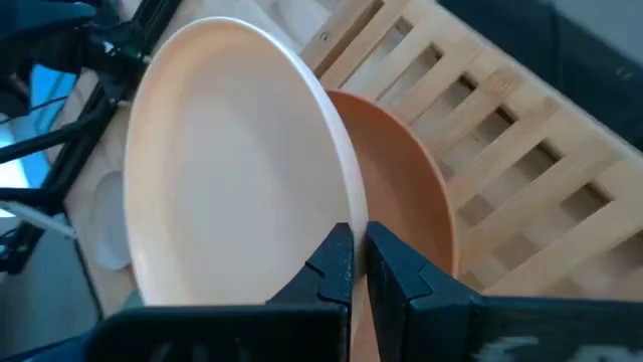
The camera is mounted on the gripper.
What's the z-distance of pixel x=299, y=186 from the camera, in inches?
5.5
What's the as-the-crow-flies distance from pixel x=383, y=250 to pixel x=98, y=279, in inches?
30.3
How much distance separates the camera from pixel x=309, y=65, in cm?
22.9
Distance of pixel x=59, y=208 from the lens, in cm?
74.2
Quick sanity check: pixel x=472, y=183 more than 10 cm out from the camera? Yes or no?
yes
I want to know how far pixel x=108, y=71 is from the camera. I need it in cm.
60.1
